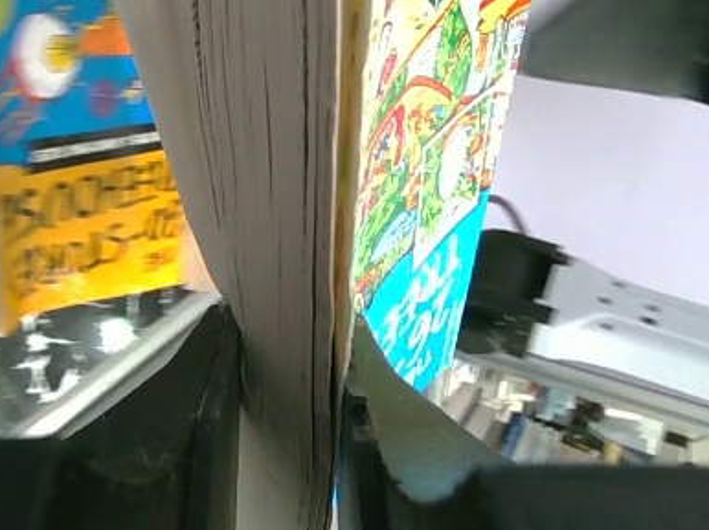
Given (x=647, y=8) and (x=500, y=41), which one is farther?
(x=647, y=8)

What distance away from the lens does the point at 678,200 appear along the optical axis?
769 mm

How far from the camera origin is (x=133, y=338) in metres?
0.335

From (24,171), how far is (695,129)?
68.7 centimetres

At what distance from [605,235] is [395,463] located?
0.799 metres

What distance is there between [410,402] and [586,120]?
2.427 ft

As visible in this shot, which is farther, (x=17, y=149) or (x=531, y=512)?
(x=17, y=149)

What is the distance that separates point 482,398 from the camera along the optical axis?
97.9 centimetres

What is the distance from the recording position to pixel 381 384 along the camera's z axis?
9.9 cm

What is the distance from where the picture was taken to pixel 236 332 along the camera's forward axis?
118 millimetres

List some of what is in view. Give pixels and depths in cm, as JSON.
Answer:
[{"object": "page block", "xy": [278, 149], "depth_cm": 9.2}]

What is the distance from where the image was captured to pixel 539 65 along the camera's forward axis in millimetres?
231

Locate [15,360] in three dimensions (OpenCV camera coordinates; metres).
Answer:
(-0.131, 0.037, 0.269)

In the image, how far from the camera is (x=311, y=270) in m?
0.099

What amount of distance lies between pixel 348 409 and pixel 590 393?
0.853 m

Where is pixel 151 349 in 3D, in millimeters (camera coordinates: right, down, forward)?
(-102, 42, 353)

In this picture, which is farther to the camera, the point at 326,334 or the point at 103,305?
the point at 103,305

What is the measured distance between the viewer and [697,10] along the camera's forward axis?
0.783 feet
